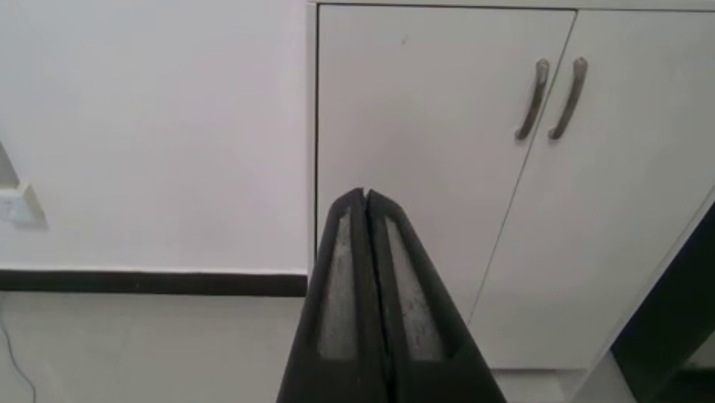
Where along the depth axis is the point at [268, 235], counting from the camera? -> ~109.8 centimetres
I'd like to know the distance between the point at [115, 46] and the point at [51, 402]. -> ~72.3 centimetres
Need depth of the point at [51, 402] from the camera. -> ~97.2 centimetres
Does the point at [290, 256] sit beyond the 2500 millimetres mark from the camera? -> no
